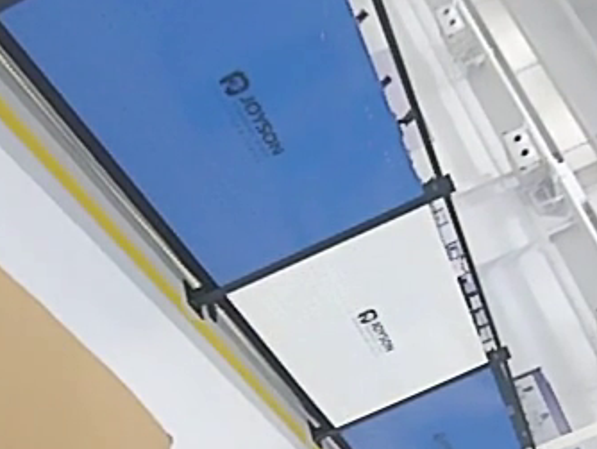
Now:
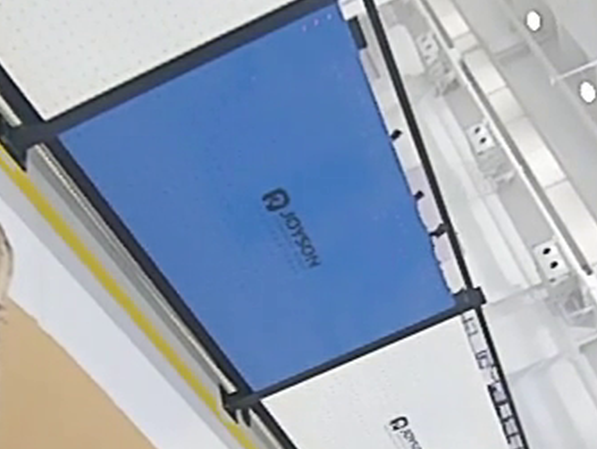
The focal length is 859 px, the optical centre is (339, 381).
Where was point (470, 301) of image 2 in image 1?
[440, 190]
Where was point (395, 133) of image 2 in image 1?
[361, 14]
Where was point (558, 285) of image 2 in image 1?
[529, 173]
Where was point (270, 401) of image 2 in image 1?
[236, 296]
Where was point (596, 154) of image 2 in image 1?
[568, 36]
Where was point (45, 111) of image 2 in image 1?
out of view
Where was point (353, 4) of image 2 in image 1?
out of view
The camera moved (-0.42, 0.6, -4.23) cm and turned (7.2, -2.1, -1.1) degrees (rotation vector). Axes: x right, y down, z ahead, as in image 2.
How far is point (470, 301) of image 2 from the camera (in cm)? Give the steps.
Match in image 1: (440, 190)
Lens distortion: small
Without the rotation = (440, 190) rotated by (-7.2, 2.1, 1.1) degrees = (472, 302)
Shift in x = 472 − 470 = 2 px, too small to triangulate
Depth by eye ≈ 345.5 cm
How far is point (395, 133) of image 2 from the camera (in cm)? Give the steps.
Match in image 1: (361, 14)
Lens distortion: small
Without the rotation = (361, 14) rotated by (-7.2, 2.1, 1.1) degrees = (397, 136)
Shift in y = 136 − 133 = 3 px, too small to triangulate
Depth by eye ≈ 279.0 cm
